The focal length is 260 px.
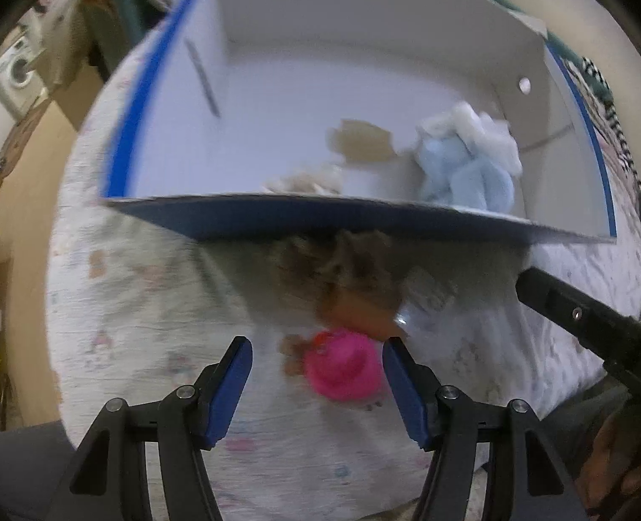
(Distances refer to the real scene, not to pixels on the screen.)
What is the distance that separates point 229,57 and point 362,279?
0.25m

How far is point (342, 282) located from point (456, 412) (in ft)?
0.36

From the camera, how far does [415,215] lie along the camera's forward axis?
0.10 m

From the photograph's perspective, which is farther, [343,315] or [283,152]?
[283,152]

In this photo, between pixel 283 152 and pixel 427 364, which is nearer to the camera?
pixel 427 364

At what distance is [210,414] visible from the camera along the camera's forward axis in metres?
0.06

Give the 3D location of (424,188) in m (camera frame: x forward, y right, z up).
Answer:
(0.180, 0.078, 0.054)

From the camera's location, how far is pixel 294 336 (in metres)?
0.16

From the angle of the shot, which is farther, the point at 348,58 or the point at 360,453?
the point at 348,58

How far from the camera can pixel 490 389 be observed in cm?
16.3

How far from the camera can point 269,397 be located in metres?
0.14

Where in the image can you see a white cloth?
(490, 137)

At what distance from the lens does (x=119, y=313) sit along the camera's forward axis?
5.74 inches

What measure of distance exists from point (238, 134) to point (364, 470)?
0.27 metres

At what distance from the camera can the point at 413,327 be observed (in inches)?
6.61

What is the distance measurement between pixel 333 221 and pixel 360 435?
0.14 metres

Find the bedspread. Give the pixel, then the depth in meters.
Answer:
(143, 306), 0.151 meters

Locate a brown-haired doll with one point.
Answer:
(346,276)

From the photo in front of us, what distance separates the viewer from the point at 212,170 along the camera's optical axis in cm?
18.2

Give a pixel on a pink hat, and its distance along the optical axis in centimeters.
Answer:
[341, 365], 12.8 centimeters

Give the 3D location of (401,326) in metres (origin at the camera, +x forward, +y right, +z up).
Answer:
(0.164, 0.054, -0.044)
